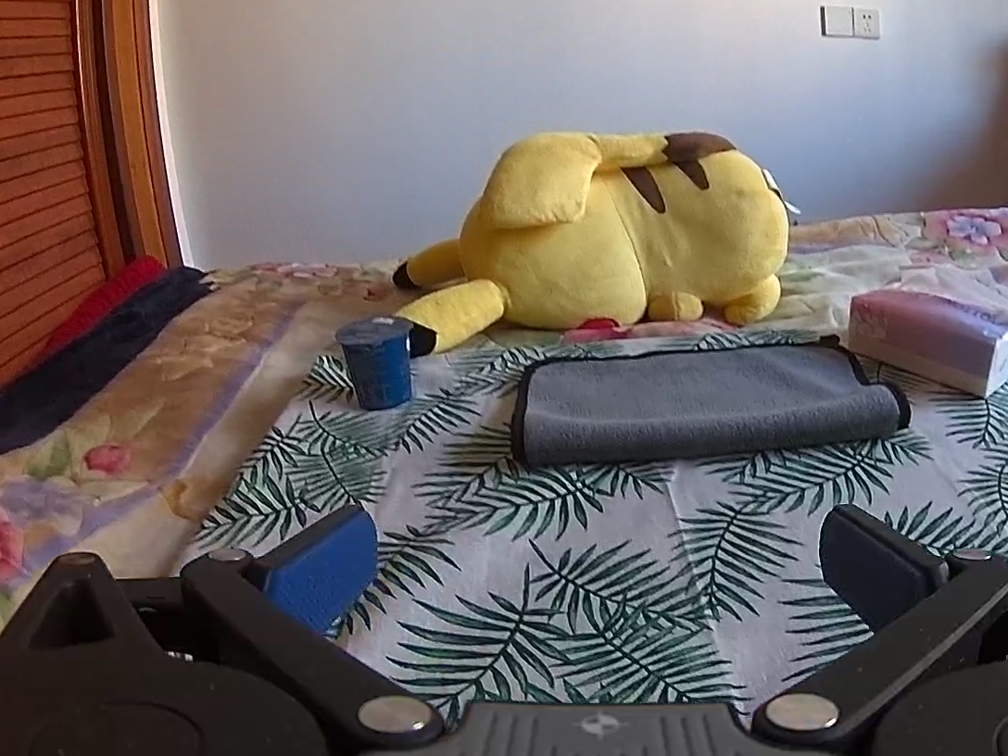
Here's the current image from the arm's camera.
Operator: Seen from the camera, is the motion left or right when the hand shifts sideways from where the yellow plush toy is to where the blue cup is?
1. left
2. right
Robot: 1
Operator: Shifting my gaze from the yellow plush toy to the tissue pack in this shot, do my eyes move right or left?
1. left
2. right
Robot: 2
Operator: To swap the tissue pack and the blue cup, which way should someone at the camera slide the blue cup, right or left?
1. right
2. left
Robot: 1
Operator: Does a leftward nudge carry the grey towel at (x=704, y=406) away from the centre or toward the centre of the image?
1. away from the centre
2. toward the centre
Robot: 2
